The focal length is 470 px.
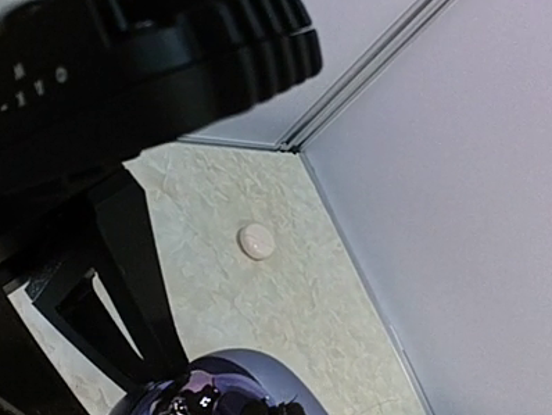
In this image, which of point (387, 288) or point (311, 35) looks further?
point (387, 288)

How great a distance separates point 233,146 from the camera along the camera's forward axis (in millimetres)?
766

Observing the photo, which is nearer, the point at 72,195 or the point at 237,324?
the point at 72,195

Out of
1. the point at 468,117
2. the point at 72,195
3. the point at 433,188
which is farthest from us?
the point at 433,188

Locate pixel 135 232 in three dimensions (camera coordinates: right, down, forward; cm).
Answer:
(-3.7, 0.7, 12.2)

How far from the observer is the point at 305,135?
0.840m

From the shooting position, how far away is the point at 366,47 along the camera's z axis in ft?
2.346

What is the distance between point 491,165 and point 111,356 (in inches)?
23.48

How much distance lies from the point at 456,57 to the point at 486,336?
40.7 cm

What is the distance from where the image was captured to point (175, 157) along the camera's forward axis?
2.039 ft

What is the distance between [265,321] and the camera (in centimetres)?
56.0

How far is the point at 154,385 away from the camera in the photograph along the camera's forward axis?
4.47 inches

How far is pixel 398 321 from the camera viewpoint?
28.21 inches

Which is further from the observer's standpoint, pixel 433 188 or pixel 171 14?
pixel 433 188

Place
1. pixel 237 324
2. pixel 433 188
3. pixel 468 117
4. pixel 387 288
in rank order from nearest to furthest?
pixel 237 324, pixel 468 117, pixel 433 188, pixel 387 288

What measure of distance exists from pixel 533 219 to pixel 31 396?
624mm

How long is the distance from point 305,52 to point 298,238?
2.074 feet

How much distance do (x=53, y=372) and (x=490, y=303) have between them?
635mm

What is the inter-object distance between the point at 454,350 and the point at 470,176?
256mm

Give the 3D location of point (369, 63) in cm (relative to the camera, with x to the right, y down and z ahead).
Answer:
(15.2, -23.2, 73.2)

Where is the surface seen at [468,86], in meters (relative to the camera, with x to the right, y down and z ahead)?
(0.279, -0.172, 0.633)

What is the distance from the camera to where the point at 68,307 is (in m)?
0.144

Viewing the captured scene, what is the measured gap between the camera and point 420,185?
0.694 m
